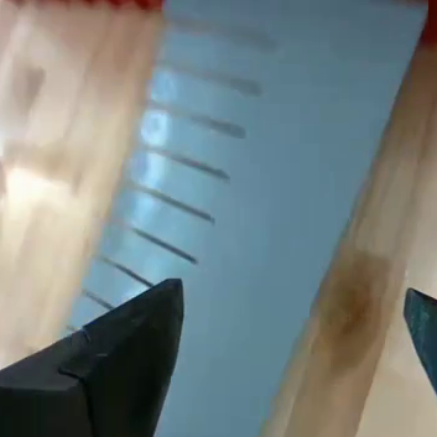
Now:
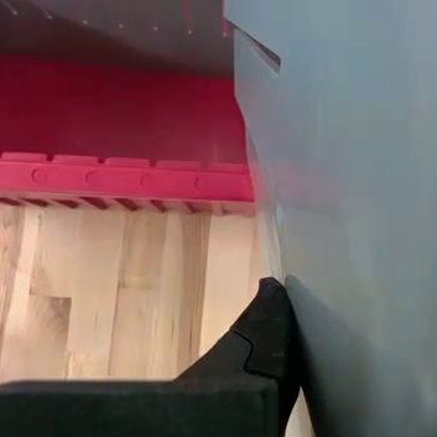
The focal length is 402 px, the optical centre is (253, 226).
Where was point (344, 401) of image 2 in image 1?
on the gripper
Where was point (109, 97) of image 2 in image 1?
out of view
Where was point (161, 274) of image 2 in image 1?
[129, 54]
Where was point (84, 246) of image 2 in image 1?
[66, 19]
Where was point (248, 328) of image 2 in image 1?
on the gripper
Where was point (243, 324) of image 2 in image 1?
on the gripper
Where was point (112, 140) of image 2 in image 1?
out of view
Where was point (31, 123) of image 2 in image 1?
out of view
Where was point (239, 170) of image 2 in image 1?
out of view
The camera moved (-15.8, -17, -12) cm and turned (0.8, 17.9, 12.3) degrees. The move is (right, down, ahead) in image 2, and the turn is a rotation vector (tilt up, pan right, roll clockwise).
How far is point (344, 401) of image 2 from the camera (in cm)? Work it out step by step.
Match in image 1: it moves with the camera, so can't triangulate
Estimated depth ≈ 6.3 cm
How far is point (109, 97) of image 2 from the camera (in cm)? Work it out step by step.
Match in image 1: out of view, so can't triangulate
Estimated depth ≈ 43.5 cm
